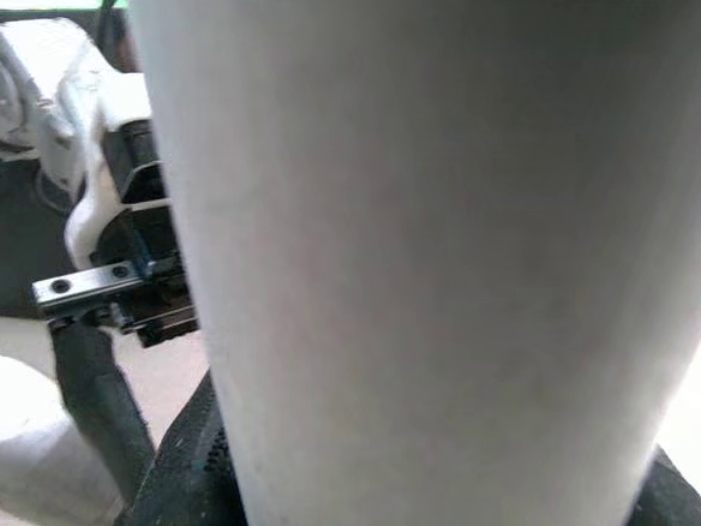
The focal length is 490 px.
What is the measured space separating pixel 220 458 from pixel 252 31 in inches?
2.11

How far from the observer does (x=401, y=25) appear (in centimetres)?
3.7

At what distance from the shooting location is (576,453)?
5.6cm

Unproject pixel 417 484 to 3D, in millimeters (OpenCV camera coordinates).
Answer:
(8, 27, 58)

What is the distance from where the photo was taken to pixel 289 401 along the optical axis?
56mm

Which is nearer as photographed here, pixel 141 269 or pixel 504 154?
pixel 504 154

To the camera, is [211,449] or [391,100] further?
[211,449]

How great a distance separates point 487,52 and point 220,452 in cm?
5.9

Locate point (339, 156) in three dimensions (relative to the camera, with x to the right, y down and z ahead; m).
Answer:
(-0.001, -0.009, 0.042)

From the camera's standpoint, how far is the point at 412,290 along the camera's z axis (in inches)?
1.81

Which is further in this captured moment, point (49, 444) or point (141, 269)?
point (49, 444)

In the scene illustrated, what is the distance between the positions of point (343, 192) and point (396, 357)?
0.059 feet

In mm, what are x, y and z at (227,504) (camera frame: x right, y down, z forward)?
(-16, 32, 63)

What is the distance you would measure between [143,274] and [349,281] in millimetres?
138

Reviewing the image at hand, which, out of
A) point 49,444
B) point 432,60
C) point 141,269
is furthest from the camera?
point 49,444

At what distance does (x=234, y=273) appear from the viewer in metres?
0.052

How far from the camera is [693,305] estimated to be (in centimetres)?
5.1

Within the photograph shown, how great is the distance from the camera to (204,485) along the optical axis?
63mm

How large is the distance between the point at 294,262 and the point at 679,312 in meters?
0.040

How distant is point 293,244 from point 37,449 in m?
0.312

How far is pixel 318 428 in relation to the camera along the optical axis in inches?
2.22

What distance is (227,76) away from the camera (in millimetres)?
42

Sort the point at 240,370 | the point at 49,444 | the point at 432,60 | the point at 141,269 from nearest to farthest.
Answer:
1. the point at 432,60
2. the point at 240,370
3. the point at 141,269
4. the point at 49,444
